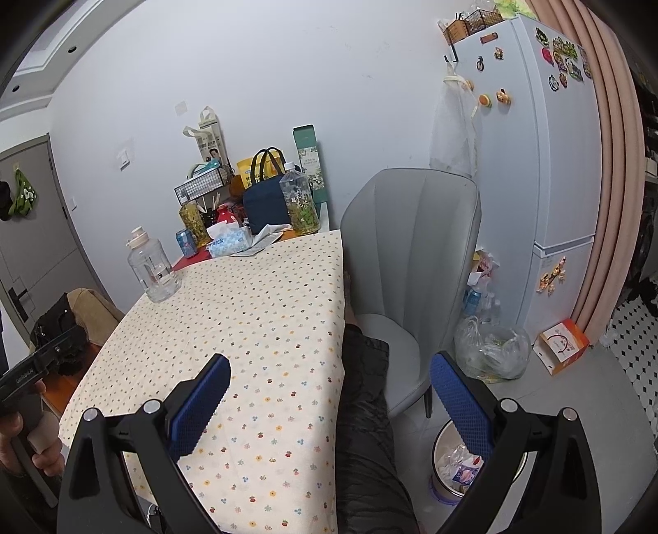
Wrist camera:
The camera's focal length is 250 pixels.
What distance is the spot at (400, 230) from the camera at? As far as I can tell, the spot at (400, 230) is 68.5 centimetres from the camera.
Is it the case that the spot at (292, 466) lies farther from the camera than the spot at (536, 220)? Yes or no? No.
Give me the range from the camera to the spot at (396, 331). The spot at (396, 331) appears at a camera distance of 76.8 centimetres.
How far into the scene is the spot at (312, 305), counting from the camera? The range from the camera to the spot at (312, 305) is 47.4 centimetres.
